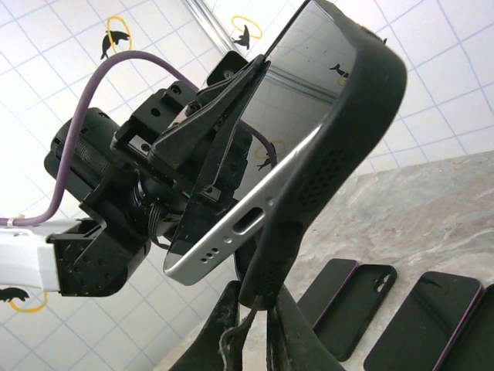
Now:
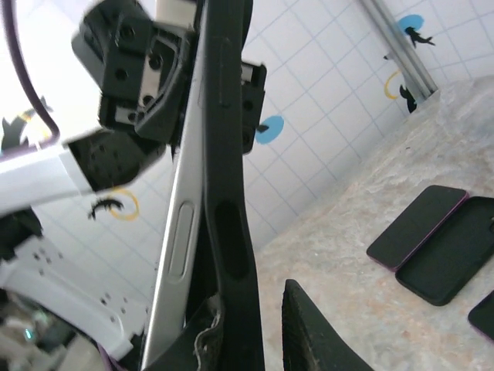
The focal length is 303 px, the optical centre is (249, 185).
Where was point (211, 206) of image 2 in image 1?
moved
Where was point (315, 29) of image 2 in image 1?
hidden
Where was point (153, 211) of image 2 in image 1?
[66, 301]
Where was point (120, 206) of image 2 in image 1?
[23, 296]
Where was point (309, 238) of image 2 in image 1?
hidden
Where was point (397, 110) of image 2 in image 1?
hidden
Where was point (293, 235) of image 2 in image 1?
hidden
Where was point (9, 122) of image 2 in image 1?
out of view
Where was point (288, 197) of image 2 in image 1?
[212, 280]
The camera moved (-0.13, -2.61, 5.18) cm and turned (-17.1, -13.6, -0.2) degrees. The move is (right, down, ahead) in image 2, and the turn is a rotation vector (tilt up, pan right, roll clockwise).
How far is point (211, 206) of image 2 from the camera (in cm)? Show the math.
Same point in image 1: it moved, so can't triangulate
Estimated depth ≈ 7.1 cm
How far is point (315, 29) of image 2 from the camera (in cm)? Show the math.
Same point in image 1: hidden, so can't triangulate
Estimated depth ≈ 71.0 cm
